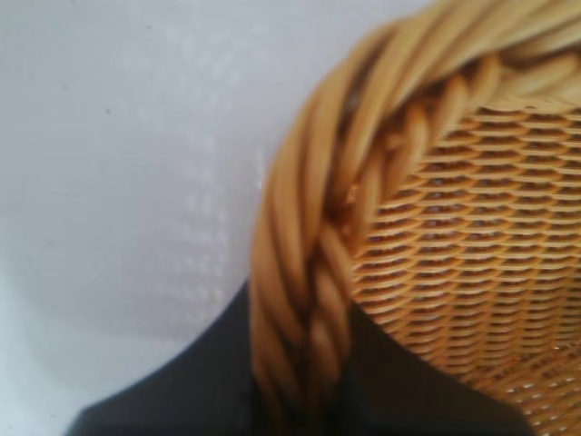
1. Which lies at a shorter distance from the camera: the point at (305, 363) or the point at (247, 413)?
The point at (247, 413).
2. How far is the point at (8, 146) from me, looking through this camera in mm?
About 137 millimetres.
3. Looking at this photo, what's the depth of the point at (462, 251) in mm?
About 182 millimetres.
